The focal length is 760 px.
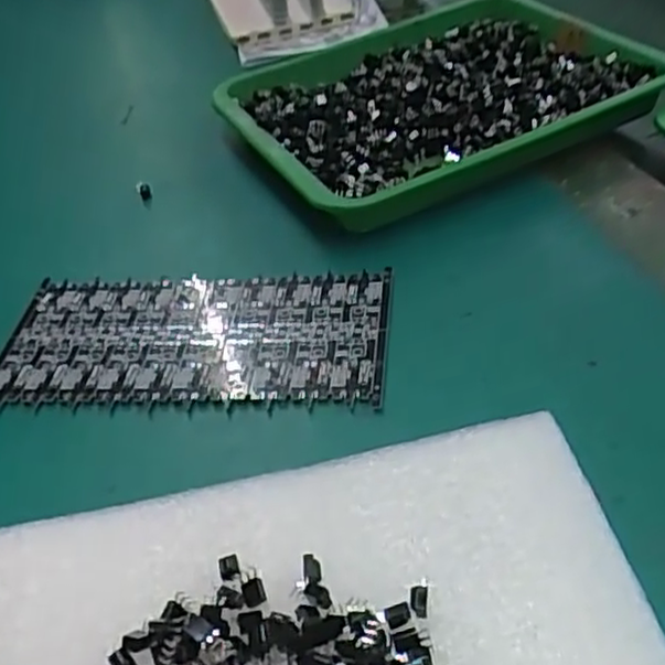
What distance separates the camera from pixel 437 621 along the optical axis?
0.204 m

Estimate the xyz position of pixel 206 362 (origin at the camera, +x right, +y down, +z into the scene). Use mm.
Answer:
(-51, 12, 306)

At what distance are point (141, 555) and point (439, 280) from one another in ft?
0.574

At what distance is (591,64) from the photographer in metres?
0.429

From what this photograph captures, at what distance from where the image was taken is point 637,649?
0.192 metres

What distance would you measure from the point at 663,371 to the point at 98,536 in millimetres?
205

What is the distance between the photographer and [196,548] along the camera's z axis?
9.10 inches

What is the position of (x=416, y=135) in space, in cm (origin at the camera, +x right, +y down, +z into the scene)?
(4.5, -10.5, 41.1)

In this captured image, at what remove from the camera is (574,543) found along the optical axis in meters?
0.217

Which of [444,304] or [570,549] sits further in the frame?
[444,304]

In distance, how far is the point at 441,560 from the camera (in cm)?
21.6

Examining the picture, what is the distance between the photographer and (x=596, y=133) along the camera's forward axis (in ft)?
1.293

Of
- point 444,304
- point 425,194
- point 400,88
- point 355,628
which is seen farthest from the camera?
point 400,88

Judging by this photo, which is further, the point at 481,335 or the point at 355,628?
the point at 481,335

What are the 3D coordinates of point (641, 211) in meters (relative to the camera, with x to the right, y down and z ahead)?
(0.143, -0.056, 0.354)

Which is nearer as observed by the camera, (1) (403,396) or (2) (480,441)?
(2) (480,441)

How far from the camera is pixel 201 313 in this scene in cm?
32.7

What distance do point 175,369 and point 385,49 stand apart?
273 millimetres

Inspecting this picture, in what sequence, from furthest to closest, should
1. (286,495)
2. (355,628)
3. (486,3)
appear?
(486,3) → (286,495) → (355,628)

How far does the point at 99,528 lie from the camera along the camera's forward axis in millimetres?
243

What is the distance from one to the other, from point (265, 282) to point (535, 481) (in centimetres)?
15.6

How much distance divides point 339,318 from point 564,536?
0.438 feet

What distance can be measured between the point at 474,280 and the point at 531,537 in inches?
5.56
